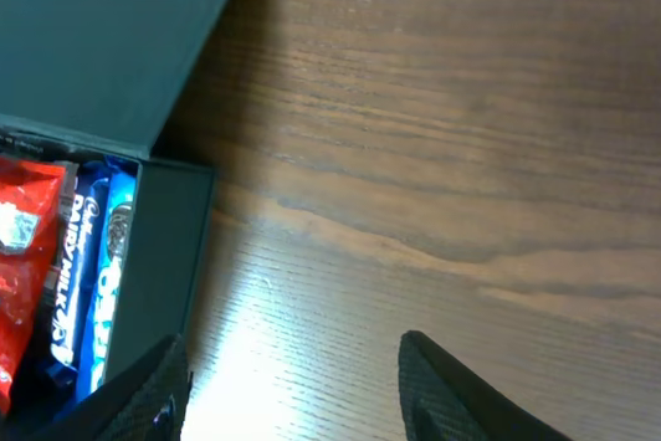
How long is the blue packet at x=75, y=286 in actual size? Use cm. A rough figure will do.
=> 13
